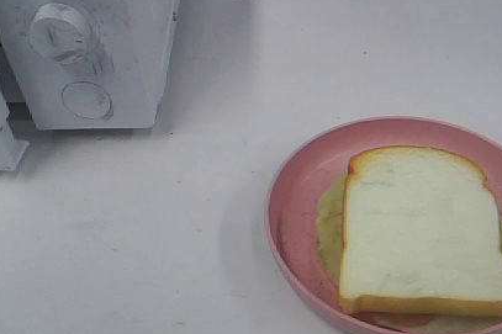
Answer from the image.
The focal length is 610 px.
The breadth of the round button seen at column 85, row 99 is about 1.4 inches.
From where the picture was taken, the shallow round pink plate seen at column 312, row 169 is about 19.1 inches away.
